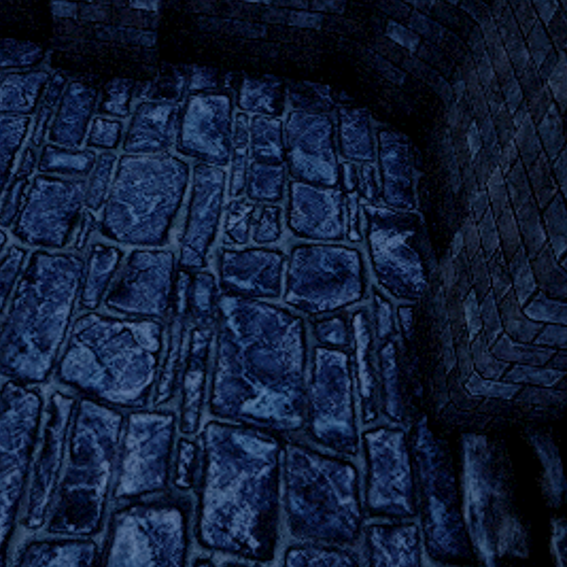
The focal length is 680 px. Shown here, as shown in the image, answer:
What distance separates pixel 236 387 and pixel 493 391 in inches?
59.4

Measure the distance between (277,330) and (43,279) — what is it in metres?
1.69

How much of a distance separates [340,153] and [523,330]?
2.88 meters

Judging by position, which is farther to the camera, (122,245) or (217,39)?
(217,39)

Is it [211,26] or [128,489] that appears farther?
[211,26]

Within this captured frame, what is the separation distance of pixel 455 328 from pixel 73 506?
97.0 inches

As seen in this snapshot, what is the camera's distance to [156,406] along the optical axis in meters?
4.32

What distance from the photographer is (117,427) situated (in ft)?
13.7

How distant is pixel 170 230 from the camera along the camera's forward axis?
518 cm

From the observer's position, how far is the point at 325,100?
6.54 m

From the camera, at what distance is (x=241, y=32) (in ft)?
20.5

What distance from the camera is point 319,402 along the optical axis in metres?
4.59

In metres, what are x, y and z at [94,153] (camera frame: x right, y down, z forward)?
(-1.61, -1.11, 5.50)

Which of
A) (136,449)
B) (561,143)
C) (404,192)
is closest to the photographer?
(561,143)

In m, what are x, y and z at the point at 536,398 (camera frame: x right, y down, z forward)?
(1.36, 0.60, 4.19)

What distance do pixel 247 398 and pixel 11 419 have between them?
147 centimetres

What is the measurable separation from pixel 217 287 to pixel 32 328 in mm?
1332

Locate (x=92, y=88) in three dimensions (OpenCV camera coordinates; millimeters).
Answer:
(-1800, -1841, 6007)

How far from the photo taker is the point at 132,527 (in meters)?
3.87

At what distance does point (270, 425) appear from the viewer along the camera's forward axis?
442 centimetres

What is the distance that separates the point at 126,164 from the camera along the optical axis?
550 centimetres

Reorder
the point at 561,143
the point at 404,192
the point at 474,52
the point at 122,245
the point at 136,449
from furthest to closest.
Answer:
the point at 404,192 → the point at 474,52 → the point at 122,245 → the point at 136,449 → the point at 561,143

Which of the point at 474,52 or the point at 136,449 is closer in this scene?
the point at 136,449
